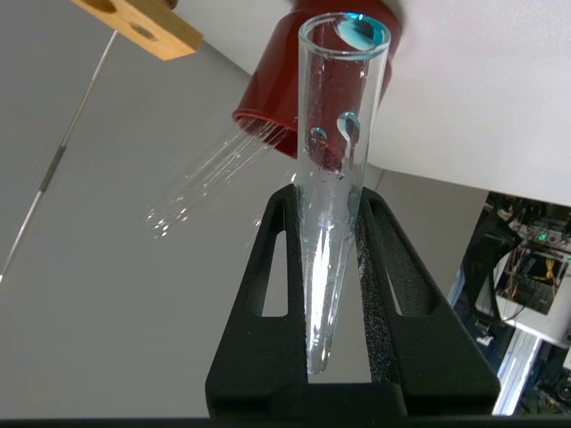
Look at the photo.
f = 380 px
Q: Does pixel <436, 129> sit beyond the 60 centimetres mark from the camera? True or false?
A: false
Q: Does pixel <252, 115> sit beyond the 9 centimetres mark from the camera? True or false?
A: true
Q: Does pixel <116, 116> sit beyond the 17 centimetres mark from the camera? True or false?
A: true
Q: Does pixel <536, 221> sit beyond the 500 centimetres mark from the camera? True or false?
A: false
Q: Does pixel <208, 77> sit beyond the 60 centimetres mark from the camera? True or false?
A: false
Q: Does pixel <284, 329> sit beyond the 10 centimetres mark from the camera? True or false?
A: false
